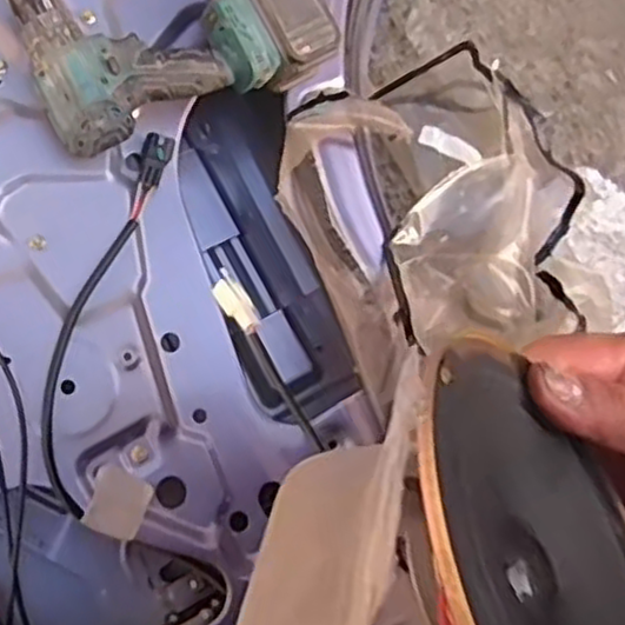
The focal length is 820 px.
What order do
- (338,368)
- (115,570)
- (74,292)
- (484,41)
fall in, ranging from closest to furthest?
(74,292), (115,570), (338,368), (484,41)

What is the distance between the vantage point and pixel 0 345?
598 mm

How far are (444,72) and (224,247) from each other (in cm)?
31.5

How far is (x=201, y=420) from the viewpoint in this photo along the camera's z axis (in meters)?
0.664

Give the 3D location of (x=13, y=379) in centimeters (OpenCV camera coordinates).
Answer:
(-22.8, 5.2, 59.8)

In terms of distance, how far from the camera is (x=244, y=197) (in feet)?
2.600

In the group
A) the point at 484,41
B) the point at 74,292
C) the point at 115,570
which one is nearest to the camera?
the point at 74,292

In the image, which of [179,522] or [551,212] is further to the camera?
[551,212]

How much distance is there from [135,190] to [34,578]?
0.336 m

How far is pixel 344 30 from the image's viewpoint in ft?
2.540

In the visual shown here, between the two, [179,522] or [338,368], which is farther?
[338,368]

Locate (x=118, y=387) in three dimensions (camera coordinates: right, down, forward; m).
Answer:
(-0.155, 0.059, 0.636)

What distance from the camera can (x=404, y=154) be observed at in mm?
859

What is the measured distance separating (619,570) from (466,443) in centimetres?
10.1

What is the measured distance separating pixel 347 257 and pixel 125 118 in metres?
0.225

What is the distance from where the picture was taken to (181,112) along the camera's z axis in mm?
688

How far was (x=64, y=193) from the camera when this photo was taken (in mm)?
644

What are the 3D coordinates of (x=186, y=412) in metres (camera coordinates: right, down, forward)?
(-0.103, 0.080, 0.659)

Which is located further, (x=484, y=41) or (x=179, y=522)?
(x=484, y=41)

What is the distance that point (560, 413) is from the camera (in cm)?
33.4

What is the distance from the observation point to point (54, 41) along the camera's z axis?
59.8cm

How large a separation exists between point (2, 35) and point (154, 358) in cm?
30.3

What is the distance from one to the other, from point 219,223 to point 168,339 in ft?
0.528
